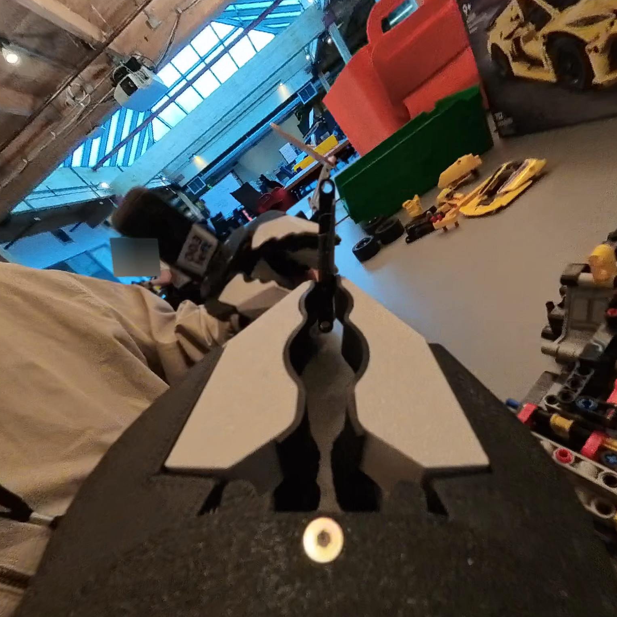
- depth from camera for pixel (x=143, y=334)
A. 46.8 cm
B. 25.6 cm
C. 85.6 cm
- A
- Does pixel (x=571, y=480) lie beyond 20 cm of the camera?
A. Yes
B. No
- B
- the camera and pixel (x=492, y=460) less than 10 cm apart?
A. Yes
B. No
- A
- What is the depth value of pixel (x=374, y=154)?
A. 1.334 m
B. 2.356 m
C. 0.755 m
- C
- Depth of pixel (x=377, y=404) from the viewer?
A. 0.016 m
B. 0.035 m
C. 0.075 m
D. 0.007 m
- C
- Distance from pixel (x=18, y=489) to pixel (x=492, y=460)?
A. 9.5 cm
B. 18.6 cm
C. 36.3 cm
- C
